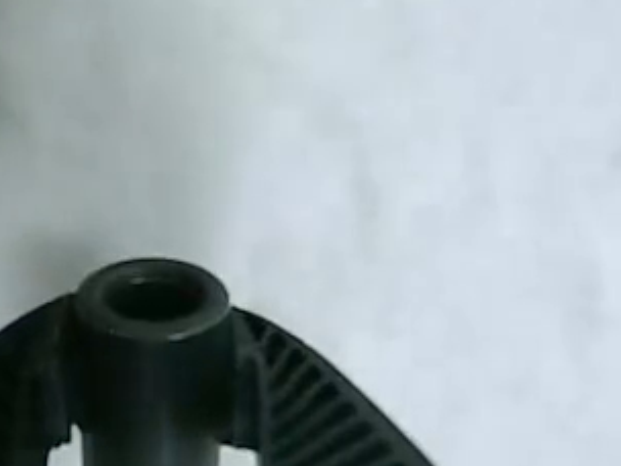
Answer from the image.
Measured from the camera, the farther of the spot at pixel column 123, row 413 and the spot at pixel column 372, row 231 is the spot at pixel column 372, row 231.
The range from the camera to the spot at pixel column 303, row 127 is 5.0 inches.
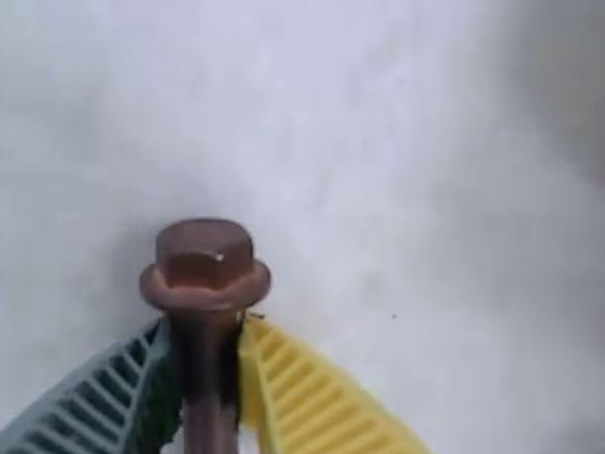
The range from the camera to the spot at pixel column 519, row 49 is 4.8 inches.
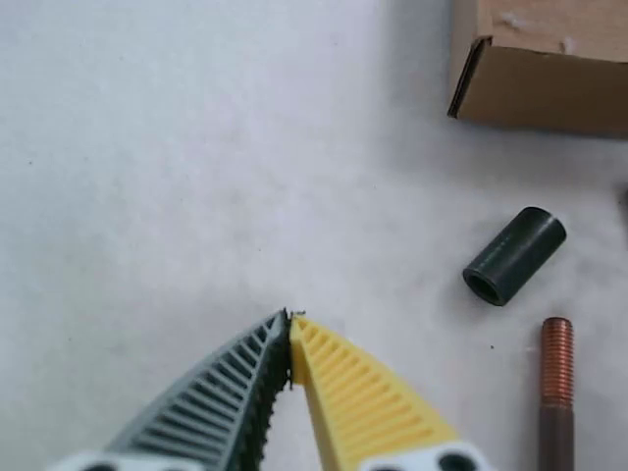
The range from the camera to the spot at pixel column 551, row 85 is 6.0 inches.
